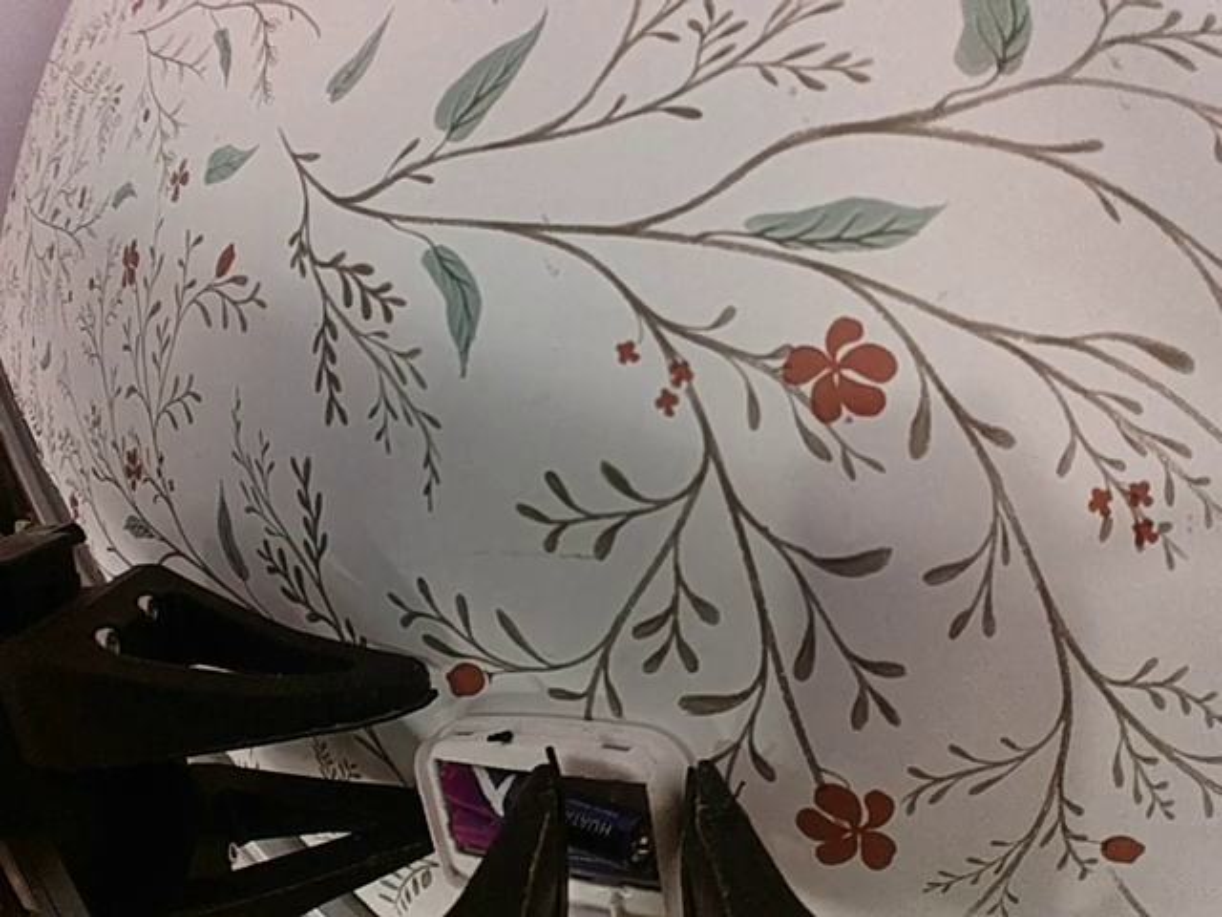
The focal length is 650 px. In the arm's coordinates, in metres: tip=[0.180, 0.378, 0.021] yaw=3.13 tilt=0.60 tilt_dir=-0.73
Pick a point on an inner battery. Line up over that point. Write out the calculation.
Inner battery: at (604, 810)
Spot straight below the gripper: (656, 753)
Gap right in the image ≈ -0.003 m
Gap up in the image ≈ -0.005 m
Image right, in the arm's axes = (cos(yaw), sin(yaw)) = (cos(3.13), sin(3.13)) = (-1.000, 0.012)
Image up, in the arm's axes = (-sin(yaw), cos(yaw)) = (-0.012, -1.000)
Move = gap right × image right + gap up × image up = -0.003 × (-1.000, 0.012) + (-0.005) × (-0.012, -1.000) = (0.003, 0.005) m
Goal = tip + move = (0.180, 0.378) + (0.003, 0.005) = (0.183, 0.383) m
Length of the move = √(0.003² + 0.005²) = 0.006 m
Lined up before moving (within 0.02 m)? 0.006 < 0.02, so yes
